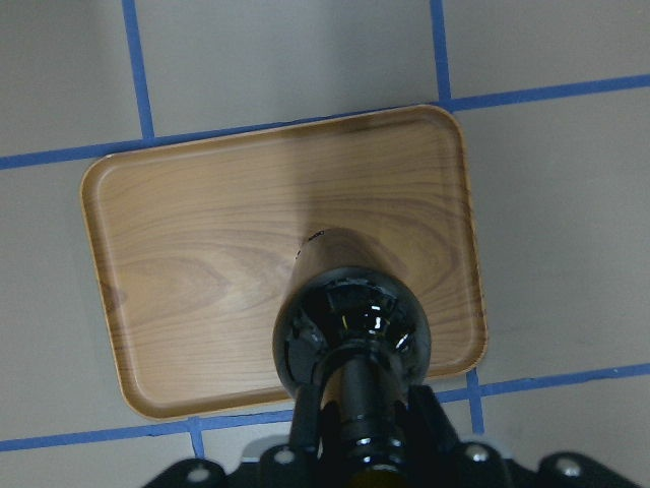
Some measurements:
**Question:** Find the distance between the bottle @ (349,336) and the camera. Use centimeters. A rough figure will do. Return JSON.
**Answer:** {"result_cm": 19}

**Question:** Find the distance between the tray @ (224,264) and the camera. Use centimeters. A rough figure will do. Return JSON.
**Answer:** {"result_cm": 39}

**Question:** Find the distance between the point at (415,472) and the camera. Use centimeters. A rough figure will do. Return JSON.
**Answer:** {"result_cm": 12}

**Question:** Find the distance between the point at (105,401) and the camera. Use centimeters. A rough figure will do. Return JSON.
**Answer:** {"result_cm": 40}

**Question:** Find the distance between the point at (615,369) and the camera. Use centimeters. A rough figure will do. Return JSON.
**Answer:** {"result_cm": 41}

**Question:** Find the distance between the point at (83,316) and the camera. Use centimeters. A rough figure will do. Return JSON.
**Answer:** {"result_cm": 40}

